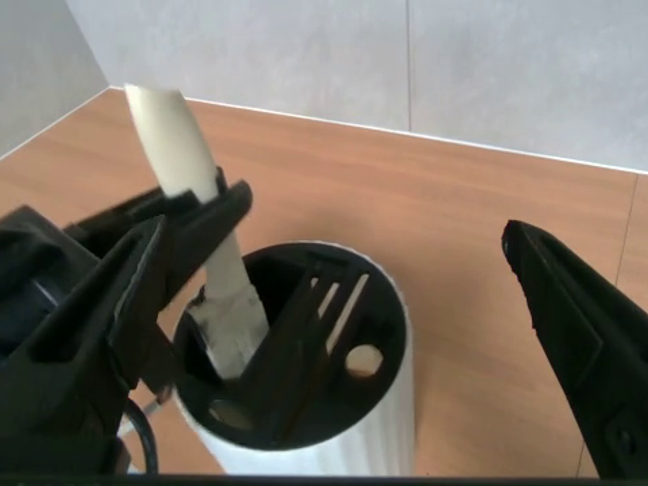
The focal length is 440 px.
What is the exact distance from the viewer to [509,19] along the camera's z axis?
1.704 feet

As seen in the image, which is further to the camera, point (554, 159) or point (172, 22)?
point (172, 22)

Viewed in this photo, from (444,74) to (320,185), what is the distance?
0.785 ft

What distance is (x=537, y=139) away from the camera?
0.608 meters

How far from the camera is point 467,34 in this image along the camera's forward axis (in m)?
0.555

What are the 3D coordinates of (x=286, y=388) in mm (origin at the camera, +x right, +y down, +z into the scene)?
(-21, 83, 250)

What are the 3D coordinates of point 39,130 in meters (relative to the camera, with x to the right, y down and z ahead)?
(-0.619, -0.246, 0.930)

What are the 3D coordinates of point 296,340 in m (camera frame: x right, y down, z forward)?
(-0.017, 0.059, 0.264)

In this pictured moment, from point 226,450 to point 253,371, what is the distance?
1.73 inches

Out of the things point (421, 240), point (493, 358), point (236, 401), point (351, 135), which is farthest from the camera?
point (351, 135)

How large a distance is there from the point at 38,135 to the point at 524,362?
1.037 m

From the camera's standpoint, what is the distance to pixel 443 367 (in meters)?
0.454

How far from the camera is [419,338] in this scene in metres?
0.481

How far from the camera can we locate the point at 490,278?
521mm

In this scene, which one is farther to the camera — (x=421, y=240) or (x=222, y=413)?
(x=421, y=240)

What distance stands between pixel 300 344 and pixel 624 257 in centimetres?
43.5

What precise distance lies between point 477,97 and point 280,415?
52.5 centimetres

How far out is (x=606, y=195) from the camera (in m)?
0.567

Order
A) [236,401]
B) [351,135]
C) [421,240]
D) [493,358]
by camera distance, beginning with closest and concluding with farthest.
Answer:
[236,401]
[493,358]
[421,240]
[351,135]

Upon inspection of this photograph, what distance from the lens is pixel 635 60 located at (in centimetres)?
48.6

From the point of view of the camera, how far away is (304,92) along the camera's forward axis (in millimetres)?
763

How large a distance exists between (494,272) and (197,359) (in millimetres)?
381

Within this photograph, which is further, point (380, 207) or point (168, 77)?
point (168, 77)
